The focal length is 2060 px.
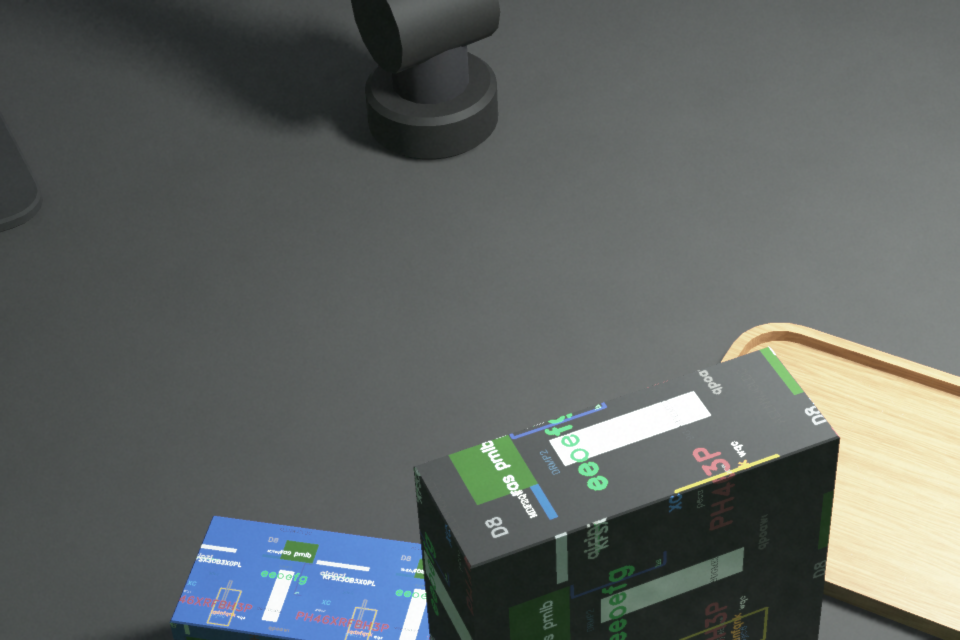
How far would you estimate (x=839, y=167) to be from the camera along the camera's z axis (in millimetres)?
1348

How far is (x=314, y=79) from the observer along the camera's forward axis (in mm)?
1444

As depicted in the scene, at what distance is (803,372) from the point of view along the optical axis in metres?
1.207

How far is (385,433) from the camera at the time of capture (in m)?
1.189

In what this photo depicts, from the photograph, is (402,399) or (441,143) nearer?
(402,399)

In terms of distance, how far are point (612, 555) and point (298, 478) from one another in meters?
0.344

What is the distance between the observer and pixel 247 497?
1.157m

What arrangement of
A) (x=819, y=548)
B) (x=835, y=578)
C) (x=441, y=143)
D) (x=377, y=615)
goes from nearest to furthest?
1. (x=819, y=548)
2. (x=377, y=615)
3. (x=835, y=578)
4. (x=441, y=143)

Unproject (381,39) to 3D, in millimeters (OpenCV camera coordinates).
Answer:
(-63, -181, 1326)

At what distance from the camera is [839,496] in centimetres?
113.5

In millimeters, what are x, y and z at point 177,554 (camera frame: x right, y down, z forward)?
(-166, 128, 1129)

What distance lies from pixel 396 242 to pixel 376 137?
0.102 meters

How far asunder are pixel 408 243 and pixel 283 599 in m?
0.361

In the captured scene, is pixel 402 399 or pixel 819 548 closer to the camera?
pixel 819 548

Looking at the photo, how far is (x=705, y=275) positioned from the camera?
1277mm

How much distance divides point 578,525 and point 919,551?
1.079 feet

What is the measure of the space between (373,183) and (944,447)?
0.419m

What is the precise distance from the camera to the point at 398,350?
1.240 m

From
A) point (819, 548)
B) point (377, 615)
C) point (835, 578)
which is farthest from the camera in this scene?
point (835, 578)

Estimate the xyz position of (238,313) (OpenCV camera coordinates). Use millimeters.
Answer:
(-149, -4, 1270)

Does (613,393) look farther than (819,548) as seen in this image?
Yes

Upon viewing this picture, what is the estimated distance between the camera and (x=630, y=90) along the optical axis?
1.419 meters

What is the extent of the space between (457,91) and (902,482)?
0.412 metres
